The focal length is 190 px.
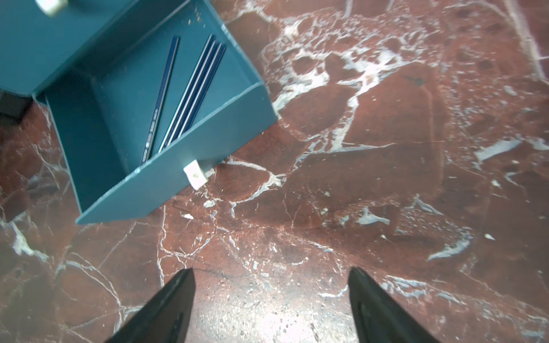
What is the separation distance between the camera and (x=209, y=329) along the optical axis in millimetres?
185

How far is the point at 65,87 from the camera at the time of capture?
217 millimetres

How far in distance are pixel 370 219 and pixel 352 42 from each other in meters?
0.168

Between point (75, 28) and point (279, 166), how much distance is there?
0.666 ft

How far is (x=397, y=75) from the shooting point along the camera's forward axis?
18.6 cm

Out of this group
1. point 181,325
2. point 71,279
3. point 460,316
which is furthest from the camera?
point 71,279

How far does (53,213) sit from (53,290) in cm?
8.6

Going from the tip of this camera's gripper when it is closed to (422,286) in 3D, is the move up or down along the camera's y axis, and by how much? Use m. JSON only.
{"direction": "down", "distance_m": 0.038}

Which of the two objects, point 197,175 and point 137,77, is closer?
point 197,175

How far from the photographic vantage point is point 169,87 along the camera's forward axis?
9.25 inches

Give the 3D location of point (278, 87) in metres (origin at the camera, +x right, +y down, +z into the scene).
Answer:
(0.010, -0.083, 0.211)

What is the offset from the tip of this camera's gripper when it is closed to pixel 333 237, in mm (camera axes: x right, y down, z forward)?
(57, 7, 79)

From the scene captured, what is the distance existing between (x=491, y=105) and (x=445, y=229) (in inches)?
4.21

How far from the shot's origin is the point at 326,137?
19.0 cm

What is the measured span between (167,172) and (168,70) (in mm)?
139

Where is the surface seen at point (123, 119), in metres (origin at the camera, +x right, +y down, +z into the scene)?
(-0.183, -0.058, 0.242)

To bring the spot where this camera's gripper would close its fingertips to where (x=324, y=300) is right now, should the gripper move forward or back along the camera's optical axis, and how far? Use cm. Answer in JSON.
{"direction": "forward", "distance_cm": 7.3}

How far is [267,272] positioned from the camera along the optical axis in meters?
0.182

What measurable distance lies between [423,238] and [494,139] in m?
0.097

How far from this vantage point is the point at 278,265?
0.592 ft

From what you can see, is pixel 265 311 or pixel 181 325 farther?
pixel 265 311

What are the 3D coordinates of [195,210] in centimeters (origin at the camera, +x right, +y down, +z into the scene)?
(-8.0, 4.2, 20.8)

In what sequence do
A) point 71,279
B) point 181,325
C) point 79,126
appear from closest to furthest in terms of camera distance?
point 181,325, point 79,126, point 71,279

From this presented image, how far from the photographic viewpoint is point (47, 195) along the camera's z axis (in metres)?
0.258

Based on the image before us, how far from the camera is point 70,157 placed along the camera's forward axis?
7.00 inches

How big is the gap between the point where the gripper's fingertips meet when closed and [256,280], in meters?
0.101
